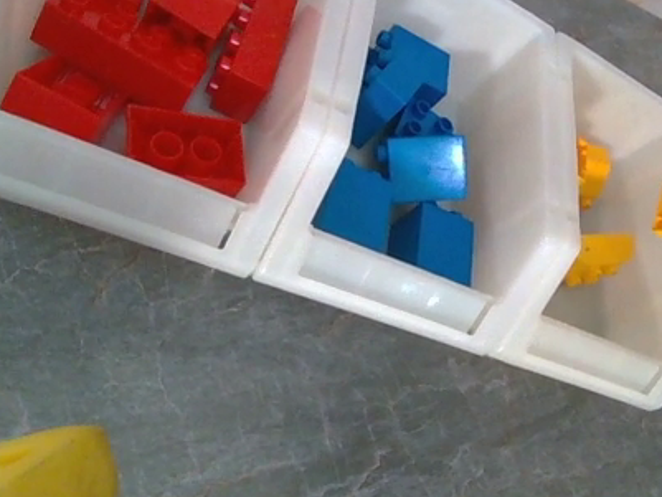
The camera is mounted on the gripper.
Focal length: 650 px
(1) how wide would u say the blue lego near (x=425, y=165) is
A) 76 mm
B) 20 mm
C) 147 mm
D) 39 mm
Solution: D
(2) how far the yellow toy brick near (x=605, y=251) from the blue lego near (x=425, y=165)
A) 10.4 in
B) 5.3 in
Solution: B
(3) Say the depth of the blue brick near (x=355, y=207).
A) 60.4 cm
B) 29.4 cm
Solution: B
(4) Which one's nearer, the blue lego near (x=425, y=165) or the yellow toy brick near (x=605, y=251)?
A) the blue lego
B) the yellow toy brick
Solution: A
